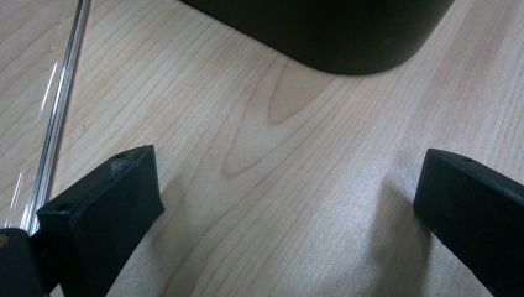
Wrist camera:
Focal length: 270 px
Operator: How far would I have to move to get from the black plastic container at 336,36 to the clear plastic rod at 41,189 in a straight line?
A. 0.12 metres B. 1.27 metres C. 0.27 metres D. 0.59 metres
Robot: A.
